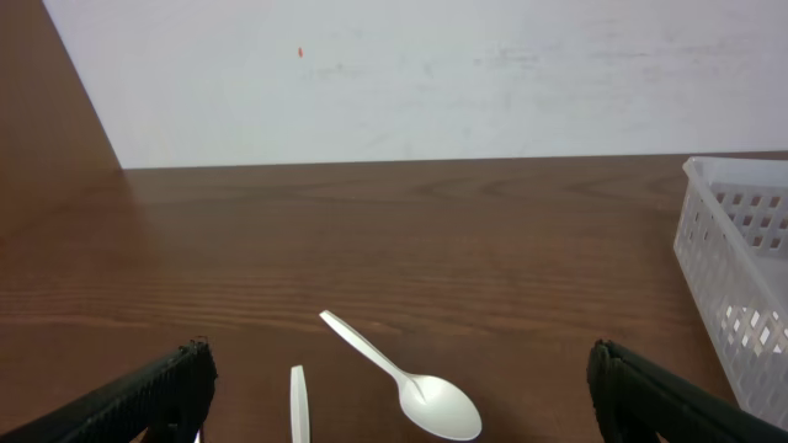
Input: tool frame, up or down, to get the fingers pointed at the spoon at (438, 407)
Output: down
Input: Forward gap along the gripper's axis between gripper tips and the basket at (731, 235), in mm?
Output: 157
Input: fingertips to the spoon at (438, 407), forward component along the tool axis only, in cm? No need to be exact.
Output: 11
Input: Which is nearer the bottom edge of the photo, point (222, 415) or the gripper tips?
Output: point (222, 415)
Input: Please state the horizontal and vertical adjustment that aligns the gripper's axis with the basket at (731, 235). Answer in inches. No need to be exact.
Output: 9 right, 2 down
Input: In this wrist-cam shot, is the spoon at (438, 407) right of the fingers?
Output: yes
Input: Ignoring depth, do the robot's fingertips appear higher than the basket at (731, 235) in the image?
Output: no
